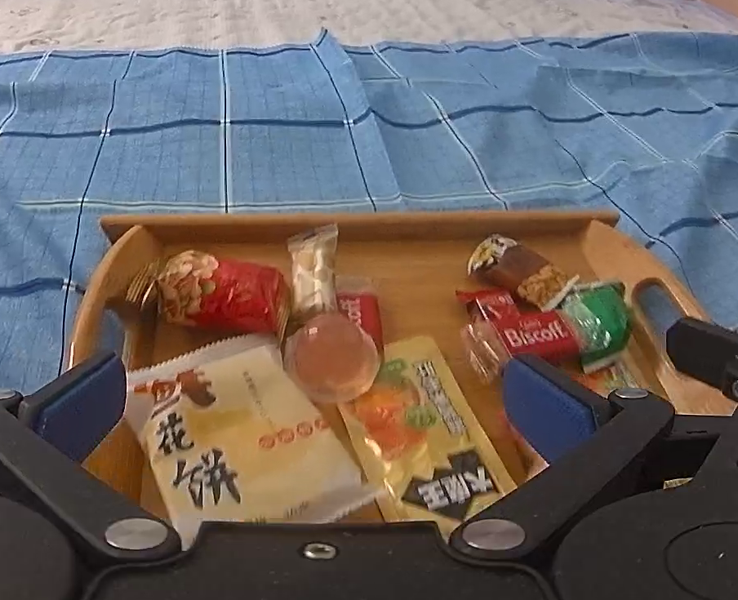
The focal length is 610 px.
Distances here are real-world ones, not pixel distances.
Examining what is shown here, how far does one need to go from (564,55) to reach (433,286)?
0.53m

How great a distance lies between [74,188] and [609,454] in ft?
1.44

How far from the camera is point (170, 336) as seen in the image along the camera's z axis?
0.33 metres

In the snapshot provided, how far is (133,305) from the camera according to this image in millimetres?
321

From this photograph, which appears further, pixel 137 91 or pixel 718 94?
pixel 718 94

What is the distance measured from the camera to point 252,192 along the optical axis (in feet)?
1.47

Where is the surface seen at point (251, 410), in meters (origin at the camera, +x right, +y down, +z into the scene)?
(-0.052, 0.051, 0.270)

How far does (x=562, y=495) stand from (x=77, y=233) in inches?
15.46

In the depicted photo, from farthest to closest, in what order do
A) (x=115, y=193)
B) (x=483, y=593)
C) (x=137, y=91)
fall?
(x=137, y=91)
(x=115, y=193)
(x=483, y=593)

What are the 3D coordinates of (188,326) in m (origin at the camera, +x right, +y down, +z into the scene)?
(-0.100, 0.016, 0.331)

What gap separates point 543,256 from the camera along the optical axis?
424 millimetres

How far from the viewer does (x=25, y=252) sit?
346 mm

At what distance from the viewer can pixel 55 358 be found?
0.30 metres

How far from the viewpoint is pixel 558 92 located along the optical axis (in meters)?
0.64

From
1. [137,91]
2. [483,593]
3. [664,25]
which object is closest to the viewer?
[483,593]

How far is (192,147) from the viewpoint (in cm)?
47.4

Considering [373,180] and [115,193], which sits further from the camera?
[373,180]

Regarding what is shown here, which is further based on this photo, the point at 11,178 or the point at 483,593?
the point at 11,178

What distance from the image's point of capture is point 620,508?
67 mm

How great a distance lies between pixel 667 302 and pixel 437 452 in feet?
0.67

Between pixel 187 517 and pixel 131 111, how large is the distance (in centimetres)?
40.4

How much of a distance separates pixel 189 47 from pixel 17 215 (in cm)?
36.7

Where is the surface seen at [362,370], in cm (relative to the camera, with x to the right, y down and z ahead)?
(-0.3, 3.6, 31.2)
